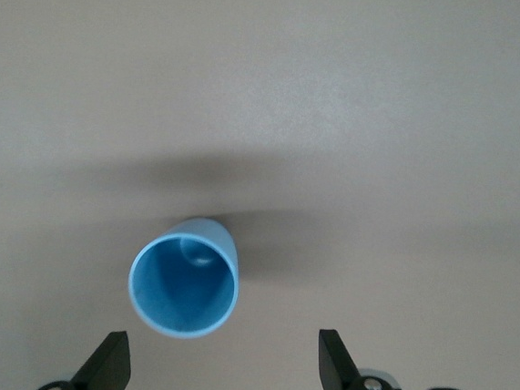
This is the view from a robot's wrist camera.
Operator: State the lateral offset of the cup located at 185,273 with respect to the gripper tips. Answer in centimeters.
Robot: Left: 4.6 centimeters.
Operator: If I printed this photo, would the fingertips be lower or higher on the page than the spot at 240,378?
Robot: Higher.
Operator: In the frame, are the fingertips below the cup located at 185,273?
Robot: Yes.
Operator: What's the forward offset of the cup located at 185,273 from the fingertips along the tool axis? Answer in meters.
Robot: 0.171 meters.
